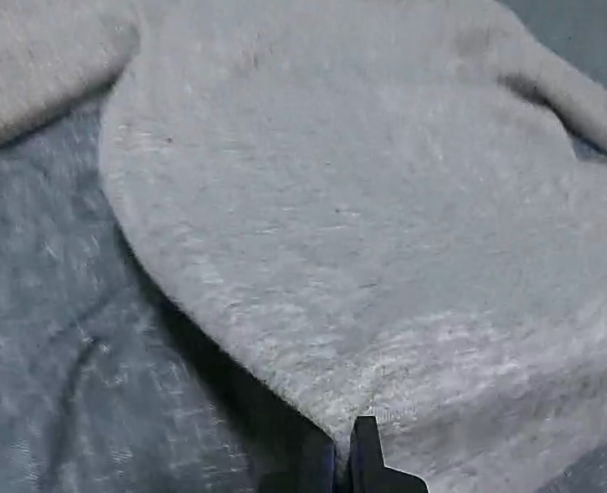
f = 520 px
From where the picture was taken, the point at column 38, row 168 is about 291 mm away.
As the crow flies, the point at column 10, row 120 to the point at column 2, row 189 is 43 mm.
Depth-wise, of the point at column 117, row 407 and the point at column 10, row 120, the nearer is the point at column 117, row 407.
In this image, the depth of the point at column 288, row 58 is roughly 382 mm.
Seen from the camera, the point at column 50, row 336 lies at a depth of 240 mm.
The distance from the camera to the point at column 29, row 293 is 249 mm.
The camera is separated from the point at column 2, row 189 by 275 mm.
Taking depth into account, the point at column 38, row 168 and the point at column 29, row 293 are 87 mm apart.
